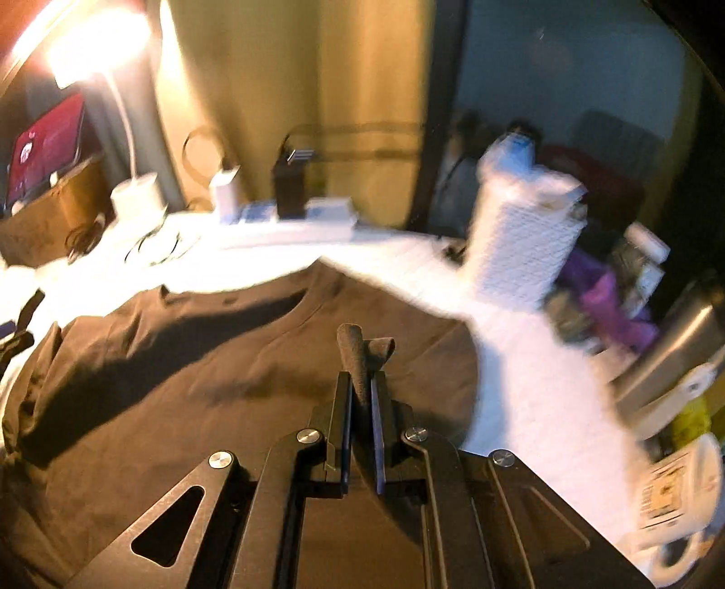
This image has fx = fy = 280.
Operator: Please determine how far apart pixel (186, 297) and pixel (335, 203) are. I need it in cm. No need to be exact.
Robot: ~22 cm
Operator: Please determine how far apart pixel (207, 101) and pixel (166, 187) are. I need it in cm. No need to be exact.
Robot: ~19 cm
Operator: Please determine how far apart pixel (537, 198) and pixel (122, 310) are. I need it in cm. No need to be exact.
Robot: ~41 cm
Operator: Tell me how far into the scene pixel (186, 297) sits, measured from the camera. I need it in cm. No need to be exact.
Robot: 24 cm from the camera.
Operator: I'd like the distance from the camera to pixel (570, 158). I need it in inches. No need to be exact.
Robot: Approximately 14 in.
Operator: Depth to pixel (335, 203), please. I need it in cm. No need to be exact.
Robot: Somewhere near 35 cm.
